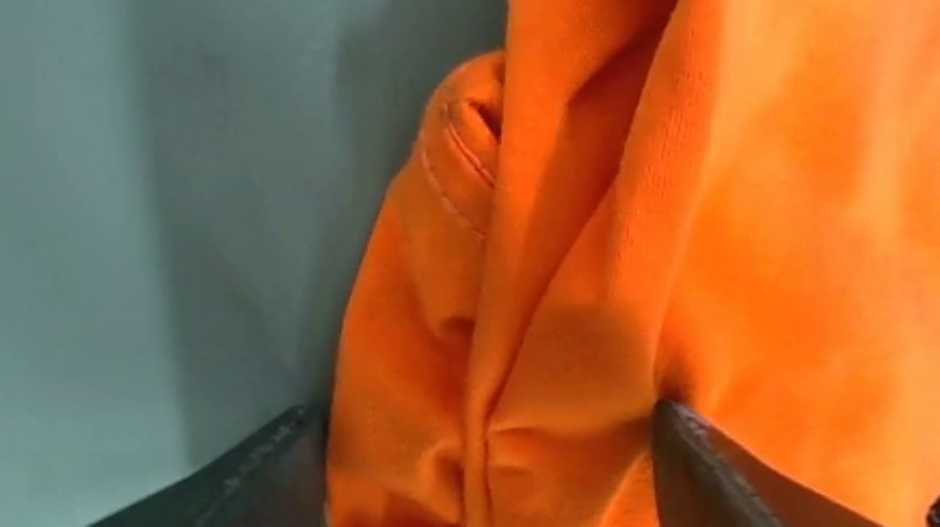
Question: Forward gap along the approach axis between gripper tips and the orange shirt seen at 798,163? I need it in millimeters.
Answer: 20mm

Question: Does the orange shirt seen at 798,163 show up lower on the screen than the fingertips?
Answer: No

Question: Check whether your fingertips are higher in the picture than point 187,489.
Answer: Yes

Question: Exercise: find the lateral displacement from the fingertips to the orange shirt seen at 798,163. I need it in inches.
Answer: Right 1.9in

